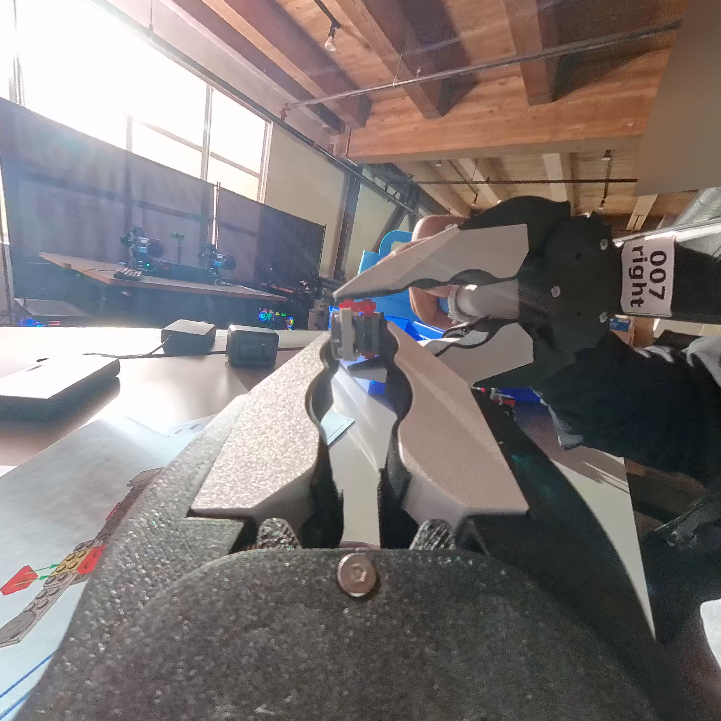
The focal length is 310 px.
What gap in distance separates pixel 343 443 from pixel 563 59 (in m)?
4.547

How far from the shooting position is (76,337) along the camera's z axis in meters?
0.477

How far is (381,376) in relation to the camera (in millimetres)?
144

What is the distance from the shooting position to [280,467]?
71 mm

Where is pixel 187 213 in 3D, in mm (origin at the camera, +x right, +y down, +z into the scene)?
(-1960, -1654, 3515)

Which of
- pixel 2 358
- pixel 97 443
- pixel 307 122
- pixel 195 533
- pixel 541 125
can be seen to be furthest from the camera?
pixel 307 122

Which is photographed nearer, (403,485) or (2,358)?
(403,485)

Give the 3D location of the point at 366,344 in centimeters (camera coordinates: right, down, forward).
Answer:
(0.2, -0.6, 12.7)

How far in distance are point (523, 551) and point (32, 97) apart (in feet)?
14.147

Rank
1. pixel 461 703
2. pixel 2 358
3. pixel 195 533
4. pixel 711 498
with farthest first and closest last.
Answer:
pixel 2 358 > pixel 711 498 > pixel 195 533 > pixel 461 703

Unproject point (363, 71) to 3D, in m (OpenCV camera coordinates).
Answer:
(0.027, -3.541, 3.877)

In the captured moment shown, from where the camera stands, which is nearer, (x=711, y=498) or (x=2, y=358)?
(x=711, y=498)

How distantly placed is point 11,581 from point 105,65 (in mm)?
4426

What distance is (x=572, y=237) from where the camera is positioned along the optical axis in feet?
0.542

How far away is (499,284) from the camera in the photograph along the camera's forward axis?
0.187 m

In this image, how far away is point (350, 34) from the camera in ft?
10.957

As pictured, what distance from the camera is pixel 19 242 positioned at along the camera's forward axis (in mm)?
2458

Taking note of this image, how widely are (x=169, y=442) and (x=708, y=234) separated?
318 millimetres

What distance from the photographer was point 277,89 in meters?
3.983

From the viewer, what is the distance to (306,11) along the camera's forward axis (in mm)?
3153

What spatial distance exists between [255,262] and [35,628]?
15.259 feet

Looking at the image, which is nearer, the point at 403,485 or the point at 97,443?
the point at 403,485

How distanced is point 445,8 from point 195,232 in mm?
3232
